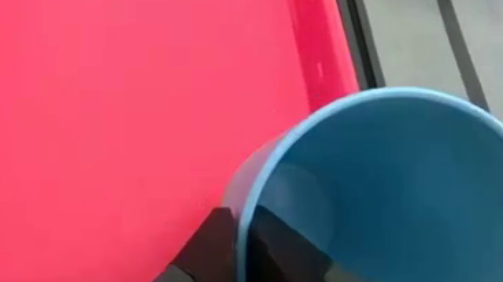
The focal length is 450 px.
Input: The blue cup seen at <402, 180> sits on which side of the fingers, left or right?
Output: With respect to the fingers, the blue cup seen at <402, 180> is located on the right.
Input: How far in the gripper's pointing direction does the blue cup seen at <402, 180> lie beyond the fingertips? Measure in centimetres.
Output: Depth-wise, along the approach, the blue cup seen at <402, 180> lies in front of the fingers by 2.3 centimetres.
